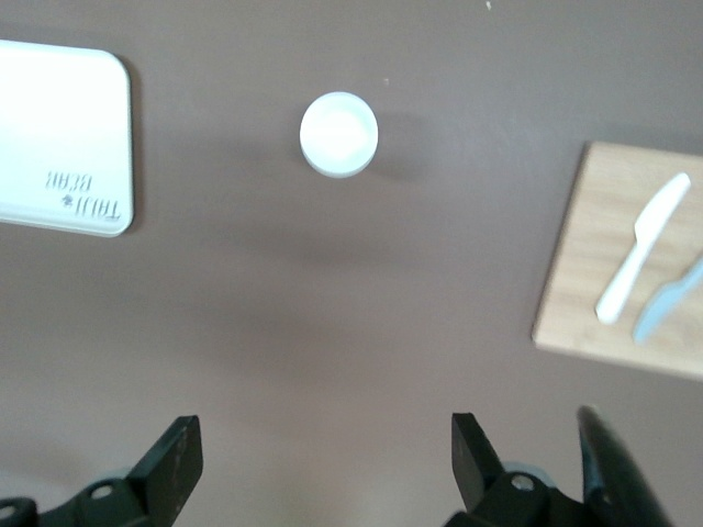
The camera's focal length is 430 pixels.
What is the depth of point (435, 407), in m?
0.560
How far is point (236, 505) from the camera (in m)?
0.644
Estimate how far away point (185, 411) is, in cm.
61.3
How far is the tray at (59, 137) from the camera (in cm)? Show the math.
Real size ≈ 22.5 cm
Opposite edges: (67, 47), (67, 231)
Apparent size = 231 - 47 = 184 px
Distance from the camera = focal length × real size / apparent size = 430 × 22.5 / 184 = 52.6 cm
